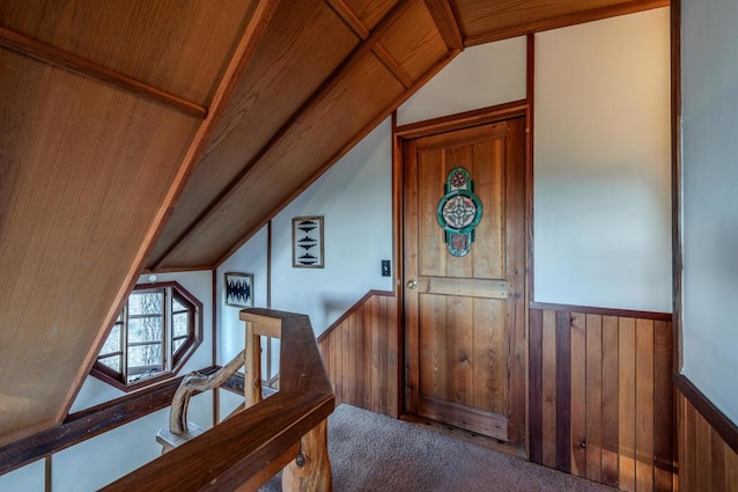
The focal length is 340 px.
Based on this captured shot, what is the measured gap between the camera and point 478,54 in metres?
2.05

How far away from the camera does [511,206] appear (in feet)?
6.54

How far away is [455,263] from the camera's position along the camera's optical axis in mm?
2164

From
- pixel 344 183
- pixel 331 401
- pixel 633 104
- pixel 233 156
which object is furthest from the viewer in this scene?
pixel 344 183

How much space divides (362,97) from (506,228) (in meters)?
1.19

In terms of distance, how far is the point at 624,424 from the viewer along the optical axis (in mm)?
1650

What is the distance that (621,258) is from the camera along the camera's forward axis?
1664 millimetres

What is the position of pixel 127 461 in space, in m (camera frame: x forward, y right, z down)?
(2.84, -2.04, 1.82)

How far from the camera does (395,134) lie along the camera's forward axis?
7.53 ft

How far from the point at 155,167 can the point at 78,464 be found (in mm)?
2550

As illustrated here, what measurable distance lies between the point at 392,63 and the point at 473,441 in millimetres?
2287

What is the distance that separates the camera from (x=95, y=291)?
1.82m

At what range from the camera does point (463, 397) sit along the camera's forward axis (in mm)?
2168

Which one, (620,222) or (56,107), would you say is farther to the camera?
(620,222)

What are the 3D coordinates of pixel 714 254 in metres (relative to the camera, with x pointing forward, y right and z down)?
(1.07, 1.10, 0.03)

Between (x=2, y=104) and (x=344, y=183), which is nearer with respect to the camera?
(x=2, y=104)

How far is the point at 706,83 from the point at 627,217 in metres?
0.68

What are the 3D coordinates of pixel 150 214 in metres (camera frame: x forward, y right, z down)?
(1.72, -1.11, -0.16)

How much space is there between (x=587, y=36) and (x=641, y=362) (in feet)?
5.46

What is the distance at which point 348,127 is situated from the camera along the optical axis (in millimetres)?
2306

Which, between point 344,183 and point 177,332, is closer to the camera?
point 344,183

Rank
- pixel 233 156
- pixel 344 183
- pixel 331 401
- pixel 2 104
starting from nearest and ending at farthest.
pixel 331 401, pixel 2 104, pixel 233 156, pixel 344 183

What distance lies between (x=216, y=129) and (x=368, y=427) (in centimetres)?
196
